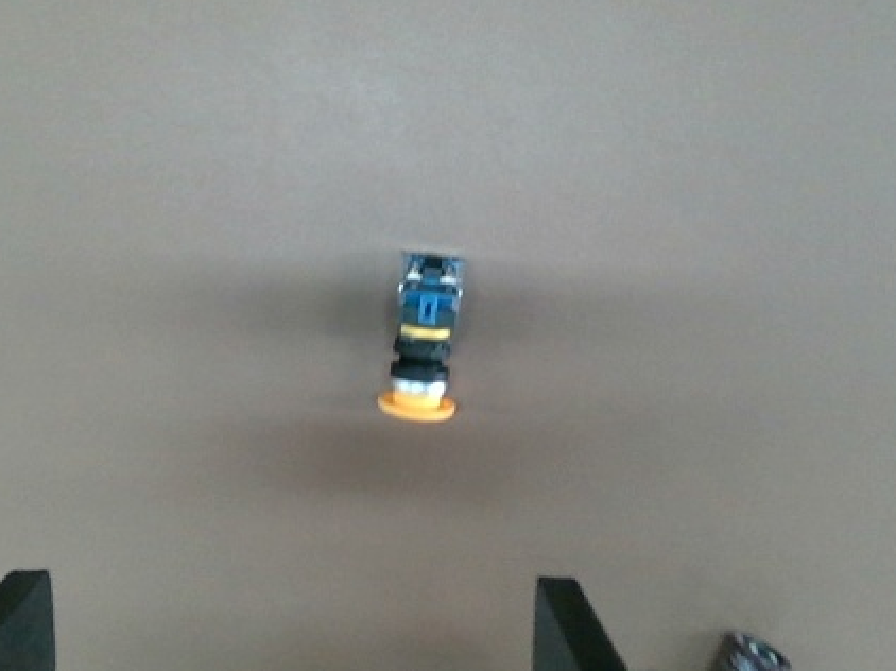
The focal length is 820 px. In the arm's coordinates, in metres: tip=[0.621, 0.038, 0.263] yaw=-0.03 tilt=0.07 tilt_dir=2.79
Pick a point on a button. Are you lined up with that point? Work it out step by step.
Button: at (421, 338)
Where the gripper would land: (362, 364)
Offset right in the image: about 0.030 m
Offset up in the image: about 0.019 m
Image right, in the arm's axes = (cos(yaw), sin(yaw)) = (cos(-0.03), sin(-0.03)) = (1.000, -0.030)
Image up, in the arm's axes = (-sin(yaw), cos(yaw)) = (0.030, 1.000)
Move = offset right * image right + offset up * image up = 0.030 * (1.000, -0.030) + 0.019 * (0.030, 1.000) = (0.031, 0.018) m
Target = tip + move = (0.621, 0.038) + (0.031, 0.018) = (0.652, 0.056) m
Distance to move = sqrt(0.031^2 + 0.018^2) = 0.036 m
Lined up (within 0.02 m)? 0.036 >= 0.02, so no
